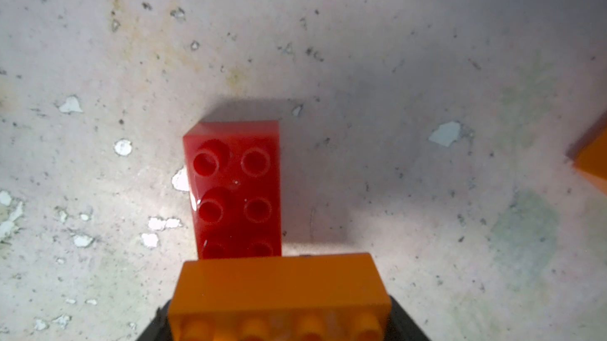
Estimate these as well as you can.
fingertips → the red brick at 234,187 = 4.0 centimetres.
Up/down to aim the jaws at the orange brick at 278,296 (camera frame) = Up.
lateral move to align with the orange brick at 278,296 = Right: 0.1 centimetres.
